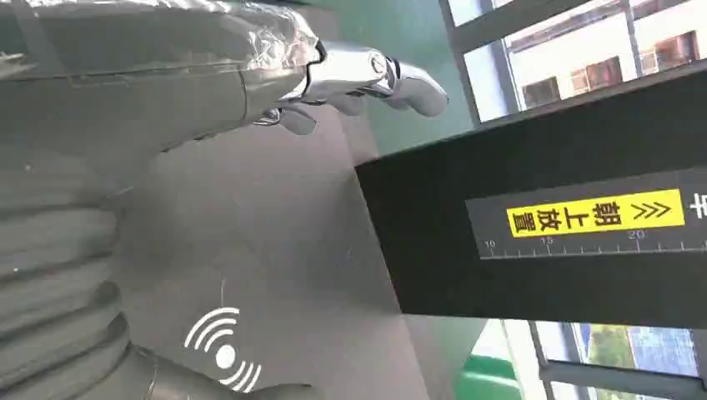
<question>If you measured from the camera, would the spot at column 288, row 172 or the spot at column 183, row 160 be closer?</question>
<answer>the spot at column 183, row 160</answer>
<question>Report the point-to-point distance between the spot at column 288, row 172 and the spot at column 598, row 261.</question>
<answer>7.5 inches</answer>
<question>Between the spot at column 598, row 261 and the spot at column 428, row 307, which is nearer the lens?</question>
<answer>the spot at column 598, row 261</answer>
